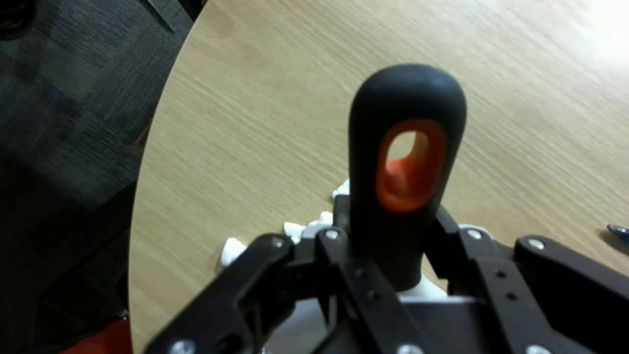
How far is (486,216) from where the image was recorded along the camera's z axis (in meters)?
0.325

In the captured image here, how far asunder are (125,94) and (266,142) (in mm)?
1012

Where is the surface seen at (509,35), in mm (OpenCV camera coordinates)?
(177, -133, 335)

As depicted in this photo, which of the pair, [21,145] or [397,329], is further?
[21,145]

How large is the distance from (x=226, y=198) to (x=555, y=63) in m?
0.327

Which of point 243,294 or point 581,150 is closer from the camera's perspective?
point 243,294

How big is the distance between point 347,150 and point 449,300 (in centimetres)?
24.1

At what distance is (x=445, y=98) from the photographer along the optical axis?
0.330 ft

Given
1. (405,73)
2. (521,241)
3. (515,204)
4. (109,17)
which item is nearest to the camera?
(405,73)

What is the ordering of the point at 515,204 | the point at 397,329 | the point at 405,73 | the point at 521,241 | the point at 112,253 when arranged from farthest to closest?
the point at 112,253 → the point at 515,204 → the point at 521,241 → the point at 405,73 → the point at 397,329

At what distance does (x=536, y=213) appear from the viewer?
325mm

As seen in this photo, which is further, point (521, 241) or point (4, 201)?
point (4, 201)

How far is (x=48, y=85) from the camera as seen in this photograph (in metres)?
1.155

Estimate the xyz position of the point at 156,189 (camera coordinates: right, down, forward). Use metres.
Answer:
(-0.148, 0.010, 0.329)

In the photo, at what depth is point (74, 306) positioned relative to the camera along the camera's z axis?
1.064 m

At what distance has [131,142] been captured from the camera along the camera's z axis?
1.126 metres

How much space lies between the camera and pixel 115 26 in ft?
3.809

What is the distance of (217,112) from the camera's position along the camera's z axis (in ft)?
1.095

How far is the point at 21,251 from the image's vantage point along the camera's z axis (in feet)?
3.639

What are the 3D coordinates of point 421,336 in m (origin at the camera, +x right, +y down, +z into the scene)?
(0.021, 0.032, 0.073)

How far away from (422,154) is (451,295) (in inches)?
2.08

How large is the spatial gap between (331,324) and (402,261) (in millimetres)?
46

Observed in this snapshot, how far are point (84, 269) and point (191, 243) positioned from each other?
0.972 meters
